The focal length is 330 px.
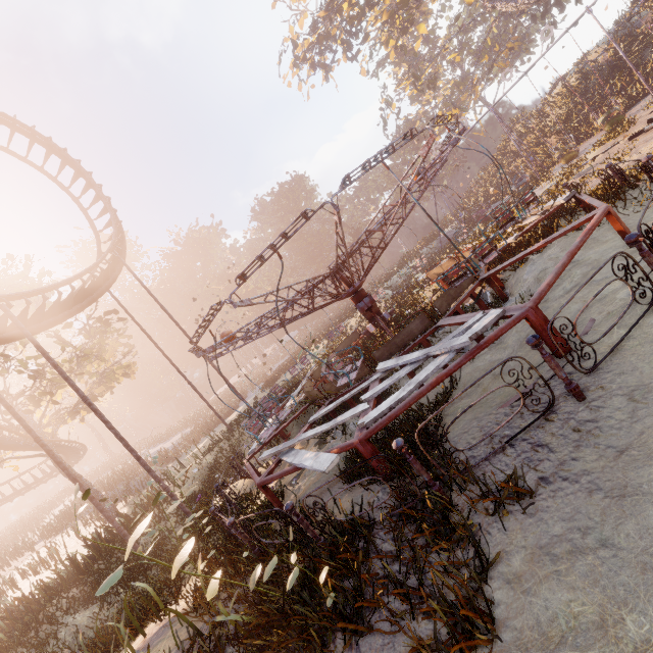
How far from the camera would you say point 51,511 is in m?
40.5

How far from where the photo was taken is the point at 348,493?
18.7 ft

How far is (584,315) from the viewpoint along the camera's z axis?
5.37 metres

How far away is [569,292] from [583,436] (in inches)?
154

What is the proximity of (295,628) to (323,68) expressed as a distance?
38.5m

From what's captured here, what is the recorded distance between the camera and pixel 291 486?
8039mm

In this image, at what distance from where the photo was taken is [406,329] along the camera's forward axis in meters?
7.38

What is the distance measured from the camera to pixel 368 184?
230 feet

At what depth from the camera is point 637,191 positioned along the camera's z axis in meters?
7.56

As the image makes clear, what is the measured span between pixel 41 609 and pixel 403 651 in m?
13.7

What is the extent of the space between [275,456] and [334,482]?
5.30 metres

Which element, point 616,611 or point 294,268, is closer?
point 616,611

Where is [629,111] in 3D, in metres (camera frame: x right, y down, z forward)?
(19.12, -13.58, 20.64)

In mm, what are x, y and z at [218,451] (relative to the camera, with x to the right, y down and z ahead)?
(-5455, 6334, 16547)

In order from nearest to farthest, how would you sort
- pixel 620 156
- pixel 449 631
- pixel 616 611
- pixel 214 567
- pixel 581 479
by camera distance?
pixel 616 611 < pixel 449 631 < pixel 581 479 < pixel 214 567 < pixel 620 156

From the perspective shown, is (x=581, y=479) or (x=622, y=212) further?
(x=622, y=212)

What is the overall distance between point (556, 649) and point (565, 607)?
0.28m

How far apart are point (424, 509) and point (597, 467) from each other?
188 centimetres

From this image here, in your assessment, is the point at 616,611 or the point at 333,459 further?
the point at 333,459

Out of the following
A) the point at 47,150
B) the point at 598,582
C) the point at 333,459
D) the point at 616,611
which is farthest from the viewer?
the point at 47,150

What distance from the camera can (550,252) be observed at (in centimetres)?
823

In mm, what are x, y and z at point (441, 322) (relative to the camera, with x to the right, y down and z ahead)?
(2524, -79, 7180)

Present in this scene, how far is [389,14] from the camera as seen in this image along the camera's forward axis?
2794cm
